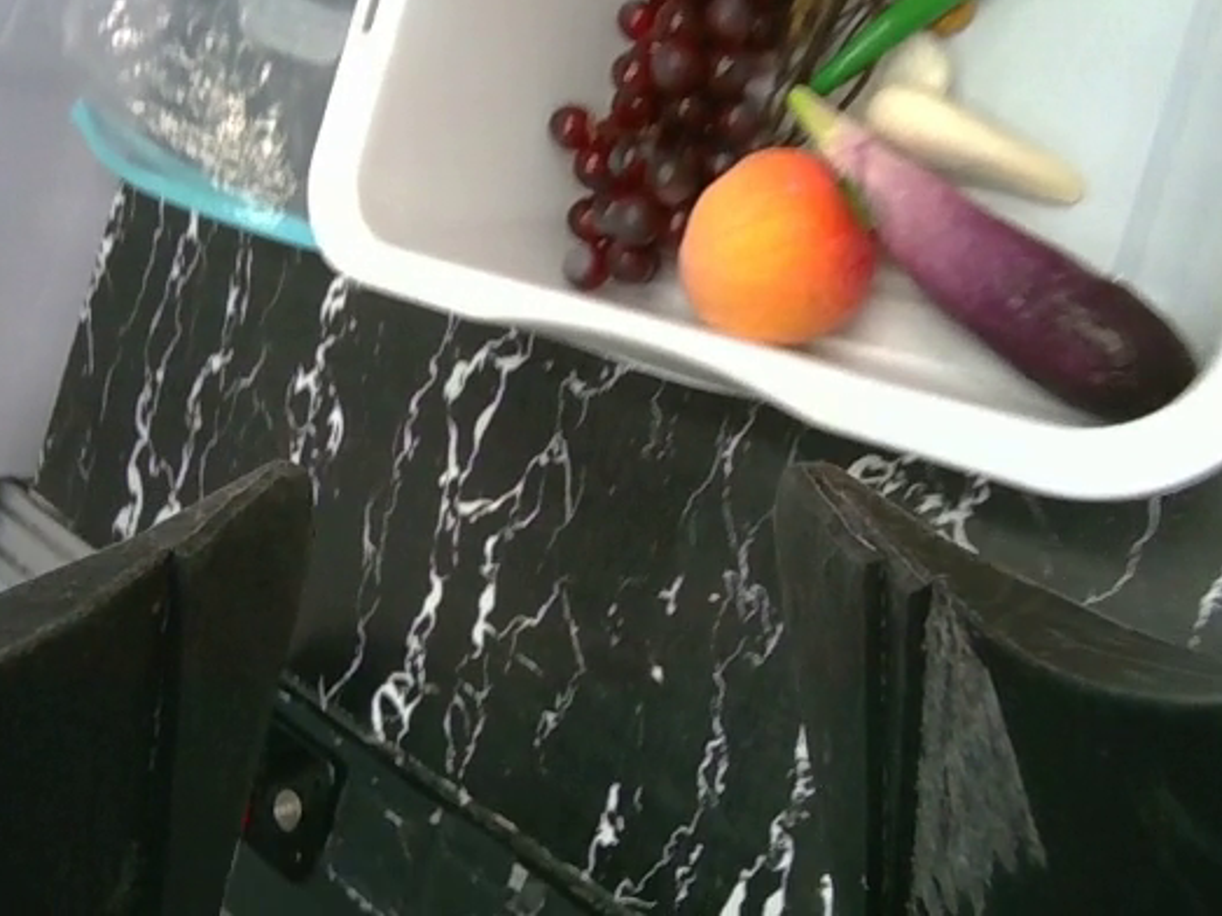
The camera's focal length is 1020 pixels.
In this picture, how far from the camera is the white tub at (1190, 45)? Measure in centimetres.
35.5 cm
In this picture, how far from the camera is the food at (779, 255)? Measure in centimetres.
35.2 cm
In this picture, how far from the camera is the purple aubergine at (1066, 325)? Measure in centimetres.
32.7 cm
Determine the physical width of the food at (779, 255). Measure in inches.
2.6 in
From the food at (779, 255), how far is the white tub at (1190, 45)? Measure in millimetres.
165 mm
